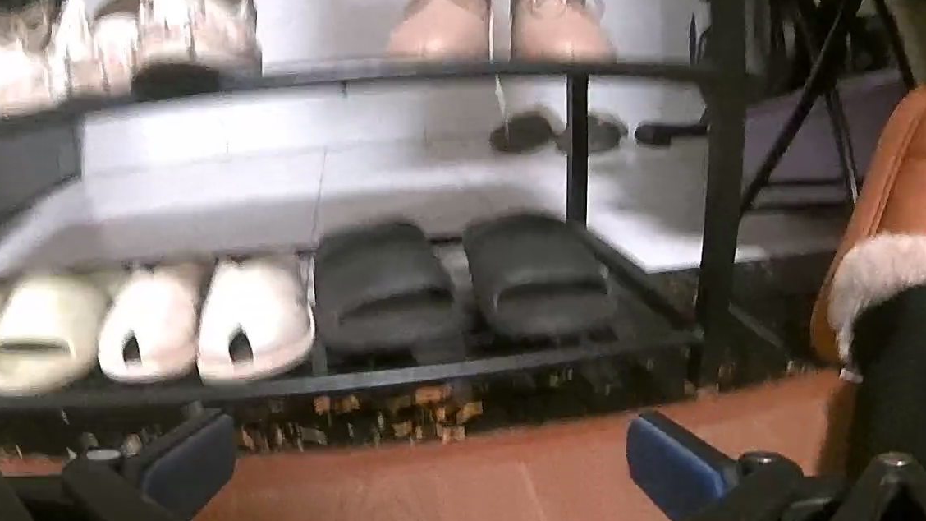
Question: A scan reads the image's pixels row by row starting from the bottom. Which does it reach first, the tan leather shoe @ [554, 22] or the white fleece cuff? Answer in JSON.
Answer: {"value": "the white fleece cuff"}

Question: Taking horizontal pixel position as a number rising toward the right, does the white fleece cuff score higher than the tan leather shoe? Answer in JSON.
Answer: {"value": "yes"}

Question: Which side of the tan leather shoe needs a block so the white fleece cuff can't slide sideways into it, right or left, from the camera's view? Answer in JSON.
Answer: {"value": "right"}

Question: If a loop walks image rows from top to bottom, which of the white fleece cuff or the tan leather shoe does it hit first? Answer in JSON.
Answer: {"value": "the tan leather shoe"}

